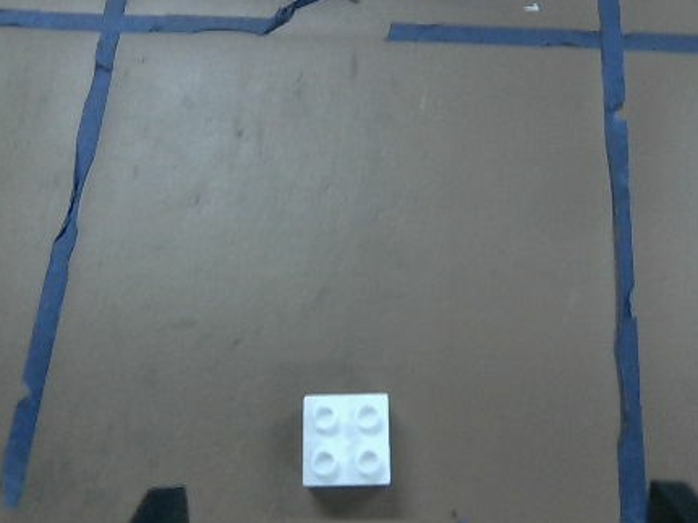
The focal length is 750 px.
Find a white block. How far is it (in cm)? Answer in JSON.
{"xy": [345, 425], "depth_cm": 27.3}
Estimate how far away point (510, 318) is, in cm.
30.6
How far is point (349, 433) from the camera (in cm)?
27.2
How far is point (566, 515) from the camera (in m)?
0.280
